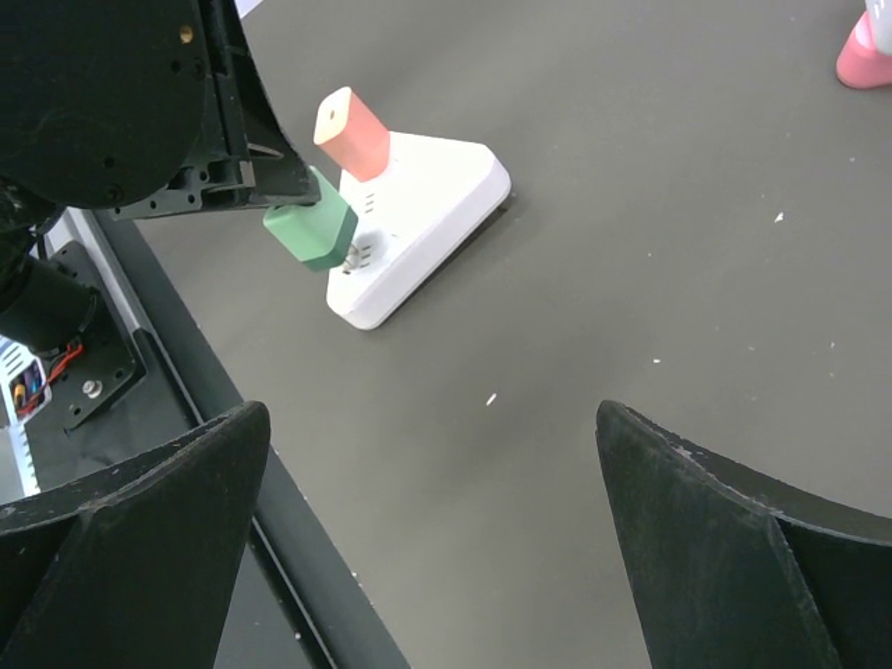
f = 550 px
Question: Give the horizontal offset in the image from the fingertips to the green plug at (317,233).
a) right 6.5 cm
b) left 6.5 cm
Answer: b)

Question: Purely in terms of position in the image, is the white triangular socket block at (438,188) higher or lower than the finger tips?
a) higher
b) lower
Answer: a)

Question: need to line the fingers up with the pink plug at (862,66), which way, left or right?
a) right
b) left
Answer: a)

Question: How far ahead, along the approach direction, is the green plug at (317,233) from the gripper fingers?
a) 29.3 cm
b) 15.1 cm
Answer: b)

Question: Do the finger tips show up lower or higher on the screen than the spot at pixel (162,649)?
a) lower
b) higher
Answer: b)

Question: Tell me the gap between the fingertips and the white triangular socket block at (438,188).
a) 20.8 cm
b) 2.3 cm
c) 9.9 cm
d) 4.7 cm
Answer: a)

